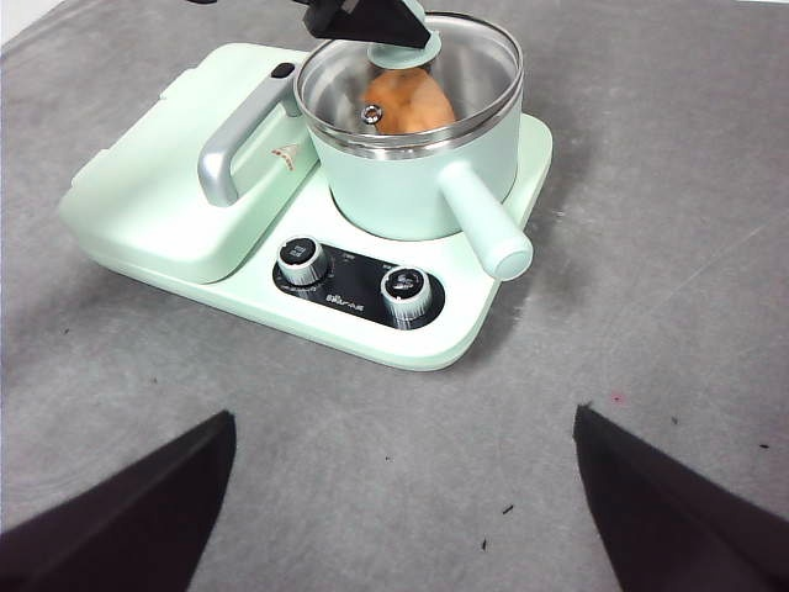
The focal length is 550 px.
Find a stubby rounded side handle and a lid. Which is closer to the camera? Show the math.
Stubby rounded side handle: pixel (499, 243), depth ≈ 31.9 cm
Lid: pixel (360, 104), depth ≈ 41.1 cm
Comparison: 31.9 < 41.1
Answer: stubby rounded side handle
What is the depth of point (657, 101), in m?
0.55
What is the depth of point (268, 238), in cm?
43.7
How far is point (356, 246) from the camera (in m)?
0.42
